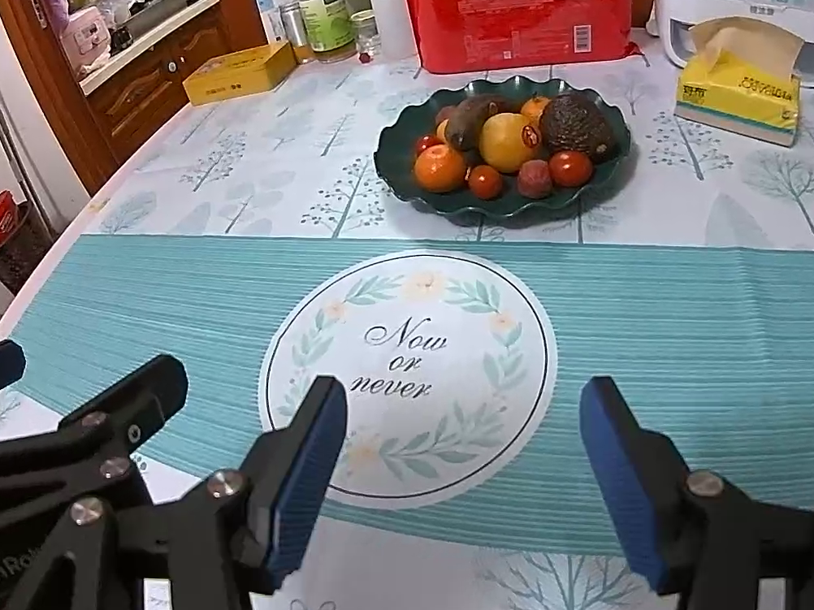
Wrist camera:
### Express, in the camera's frame, the shift needed to bring the small red tomato at (571, 168) to the location of the yellow tissue box at (259, 69): left/right, up/down, forward/back.
40.7 cm to the left; 21.8 cm up; 28.7 cm forward.

### In the image, should the avocado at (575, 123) move up or down to reach the sticker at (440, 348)?
Down.

### In the photo, is the yellow tissue box at (259, 69) further right or further left than the dark green scalloped plate at (395, 157)?
Left.

### In camera terms, the target is the dark green scalloped plate at (395, 157): what left/right, up/down and forward/back move should the avocado at (575, 123) make to get there?
16.2 cm to the left; 1.7 cm down; 6.6 cm forward.

### On the image's horizontal axis, does the sticker fall left or right of the small red tomato at (571, 168)?
Left.

